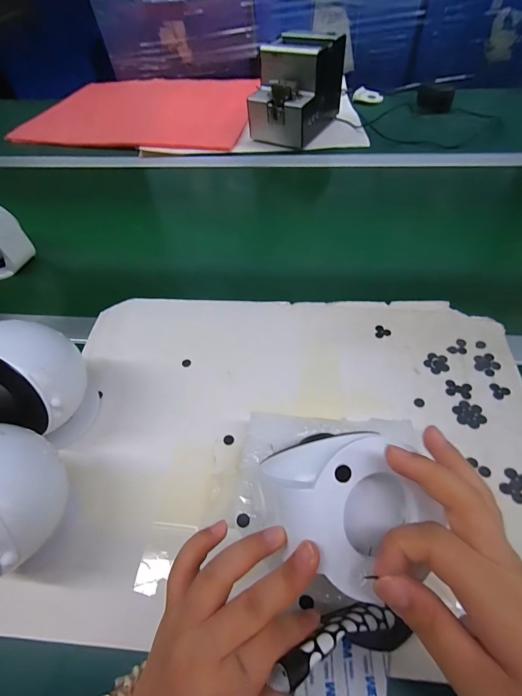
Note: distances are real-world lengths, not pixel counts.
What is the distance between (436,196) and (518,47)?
36.8 cm

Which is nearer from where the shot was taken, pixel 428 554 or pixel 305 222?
pixel 428 554

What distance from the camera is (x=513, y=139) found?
87.4 cm

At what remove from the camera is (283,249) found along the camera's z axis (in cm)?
133.5

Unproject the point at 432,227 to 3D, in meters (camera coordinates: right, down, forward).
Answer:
(0.511, -0.359, 1.024)

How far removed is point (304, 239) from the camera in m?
1.286

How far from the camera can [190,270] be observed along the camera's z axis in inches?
55.76

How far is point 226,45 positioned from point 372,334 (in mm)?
969

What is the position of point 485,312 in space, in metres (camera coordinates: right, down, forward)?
(0.586, -0.093, 0.899)

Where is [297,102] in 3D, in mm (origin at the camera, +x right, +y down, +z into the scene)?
(69, -467, 653)

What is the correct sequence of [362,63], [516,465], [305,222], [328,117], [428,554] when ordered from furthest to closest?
1. [305,222]
2. [362,63]
3. [328,117]
4. [516,465]
5. [428,554]

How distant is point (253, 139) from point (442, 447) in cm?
75.8

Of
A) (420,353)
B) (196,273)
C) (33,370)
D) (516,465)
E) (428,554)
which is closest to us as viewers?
(428,554)

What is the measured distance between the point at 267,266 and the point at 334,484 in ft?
4.122

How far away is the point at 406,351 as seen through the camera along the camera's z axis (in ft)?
1.293

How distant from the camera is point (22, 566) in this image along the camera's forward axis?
0.942ft

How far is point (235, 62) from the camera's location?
0.948 metres

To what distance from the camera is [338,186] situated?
1168mm

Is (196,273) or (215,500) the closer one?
(215,500)

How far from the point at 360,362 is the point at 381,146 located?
1.858 ft

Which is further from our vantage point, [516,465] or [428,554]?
[516,465]

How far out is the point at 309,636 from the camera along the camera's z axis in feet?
0.590

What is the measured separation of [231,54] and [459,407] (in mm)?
1076
